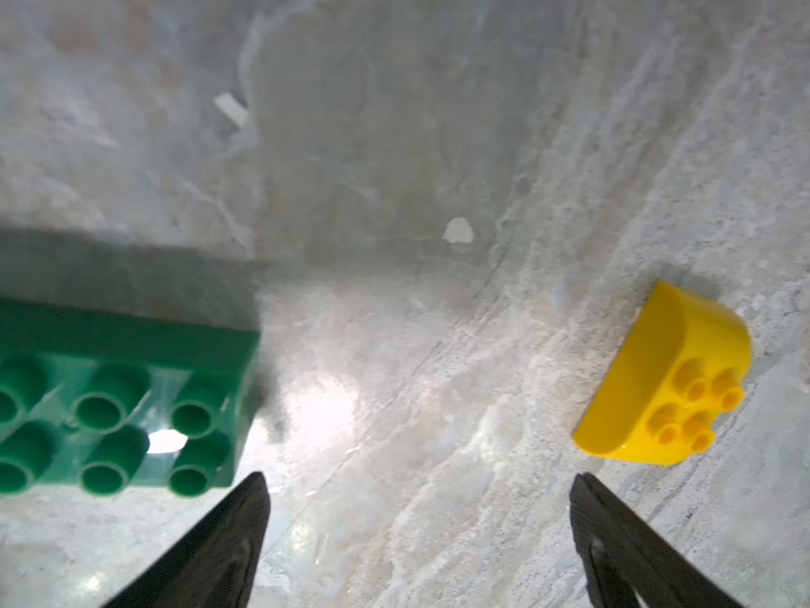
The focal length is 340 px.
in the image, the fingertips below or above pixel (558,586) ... above
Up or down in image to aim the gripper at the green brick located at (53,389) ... up
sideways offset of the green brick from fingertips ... left 8.4 cm
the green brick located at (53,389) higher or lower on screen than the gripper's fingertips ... higher
